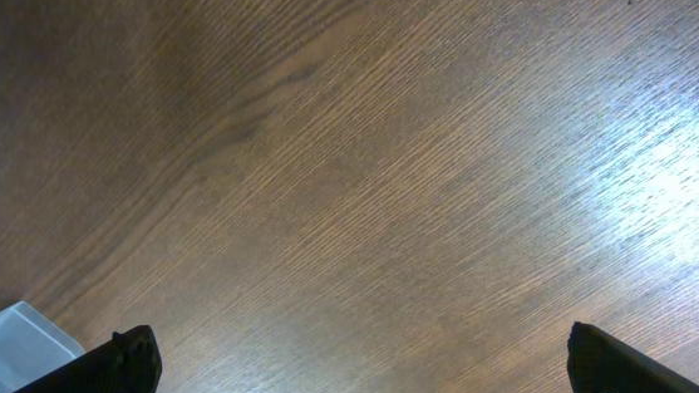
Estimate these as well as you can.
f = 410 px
> If I drew a straight line from point (x=442, y=301) to point (x=405, y=359), how long would it be, in cm? No need to be exact. Answer in a sentence.
Going straight from point (x=442, y=301) to point (x=405, y=359) covers 5 centimeters.
> Depth estimate for point (x=660, y=9), please. Use cm. No need to be exact. Answer in a sentence.
The estimated depth of point (x=660, y=9) from the camera is 20 centimeters.
> Assess if point (x=318, y=6) is at a larger distance from the camera than point (x=54, y=122). Yes or no?
no
> What is the Euclidean distance between point (x=498, y=148) and point (x=451, y=320), in cm? No need to be exact. Answer in a sentence.
The vector from point (x=498, y=148) to point (x=451, y=320) has a length of 12 centimeters.
> How far is point (x=451, y=320) from me, looking through this camera, in cm? No need to be exact. Answer in a sentence.
Point (x=451, y=320) has a depth from the camera of 27 centimeters.
> Checking: how far is point (x=660, y=9) from point (x=54, y=122), in cm? No need to be exact. Answer in a sentence.
The distance of point (x=660, y=9) from point (x=54, y=122) is about 34 centimeters.
> So how far away from us is point (x=498, y=148) in this picture, in cm? No need to be exact. Answer in a sentence.
Seen from the camera, point (x=498, y=148) lies at a depth of 23 centimeters.
> Checking: how far is point (x=442, y=301) from my camera right now, in cm? No need to be exact. Answer in a sentence.
The distance from the camera to point (x=442, y=301) comes out to 26 centimeters.
